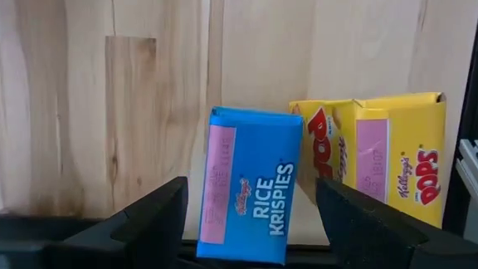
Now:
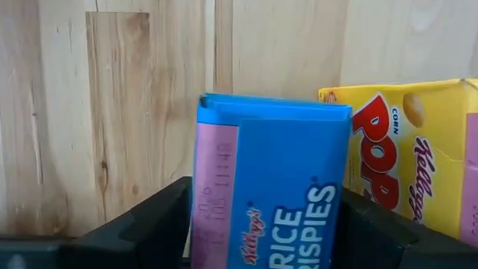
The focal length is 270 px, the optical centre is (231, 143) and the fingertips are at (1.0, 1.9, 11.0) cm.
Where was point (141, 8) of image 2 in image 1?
[150, 34]
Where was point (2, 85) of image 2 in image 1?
[34, 91]
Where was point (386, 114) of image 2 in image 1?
[325, 121]
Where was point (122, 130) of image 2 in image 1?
[130, 132]
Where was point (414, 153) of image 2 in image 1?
[338, 147]
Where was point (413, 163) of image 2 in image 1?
[338, 154]
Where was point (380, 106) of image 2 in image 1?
[322, 116]
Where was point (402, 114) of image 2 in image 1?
[332, 121]
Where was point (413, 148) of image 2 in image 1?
[338, 143]
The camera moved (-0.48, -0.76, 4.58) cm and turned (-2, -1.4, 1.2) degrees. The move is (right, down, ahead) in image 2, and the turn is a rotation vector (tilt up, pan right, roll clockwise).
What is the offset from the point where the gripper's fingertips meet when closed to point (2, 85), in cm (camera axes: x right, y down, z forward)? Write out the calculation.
In image 1: (34, 91)
Lens distortion: small
With the camera's turn undone = (34, 91) rotated by (2, 1.4, -1.2) degrees = (41, 86)
Shift in x = 41 − 2 = 39 px
Pixels from centre = 41 − 231 = -190 px
Depth = (focal length × move right − pixels from centre × move ahead) / shift = (270 × (-0.48) − (-190) × 4.58) / 39 = (-129.6 − (-870.2)) / 39 = 740.6 / 39 = 19.0 cm
Right of the camera ≈ -16.3 cm
Down from the camera ≈ -4.2 cm
From the fingertips = (right, down, depth) − fingertips = (-16.3, -4.2, 19.0) − (1.0, 1.9, 11.0) = (-17.3, -6.1, 8.0) cm
Would the fingertips close on that exact spot? no
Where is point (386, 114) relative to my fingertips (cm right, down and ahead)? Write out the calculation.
In image 1: (325, 121)
Lens distortion: small
With the camera's turn undone = (325, 121) rotated by (2, 1.4, -1.2) degrees = (332, 109)
Shift in x = 332 − 386 = -54 px
Pixels from centre = 332 − 231 = 101 px
Depth = (focal length × move right − pixels from centre × move ahead) / shift = (270 × (-0.48) − 101 × 4.58) / (-54) = (-129.6 − 462.58) / (-54) = -592.18 / (-54) = 11.0 cm
Right of the camera = (x − centre x) × depth / focal length = (386 − 231) × 11.0 / 270 = 6.3 cm
Down from the camera = (y − centre y) × depth / focal length = (114 − 143) × 11.0 / 270 = -1.2 cm
From the fingertips = (right, down, depth) − fingertips = (6.3, -1.2, 11.0) − (1.0, 1.9, 11.0) = (5.3, -3.1, 0.0) cm
Would the fingertips close on that exact spot? no
